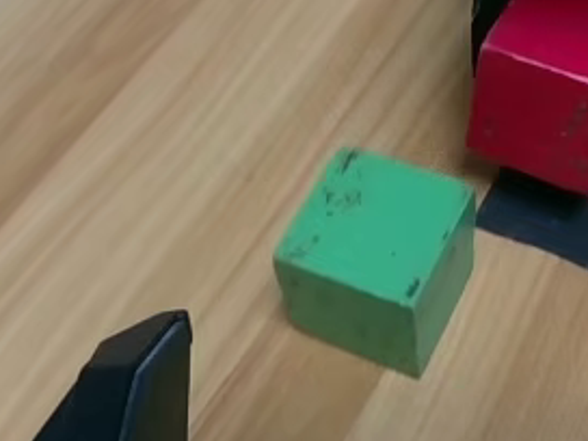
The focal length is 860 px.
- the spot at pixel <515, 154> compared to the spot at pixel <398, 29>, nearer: the spot at pixel <515, 154>
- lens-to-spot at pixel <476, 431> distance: 0.22 m
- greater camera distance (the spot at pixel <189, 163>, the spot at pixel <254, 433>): the spot at pixel <189, 163>
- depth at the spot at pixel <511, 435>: 0.22 m
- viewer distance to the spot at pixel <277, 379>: 0.24 m
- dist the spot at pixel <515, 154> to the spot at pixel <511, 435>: 0.08 m
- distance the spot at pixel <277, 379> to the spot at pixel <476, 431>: 0.06 m
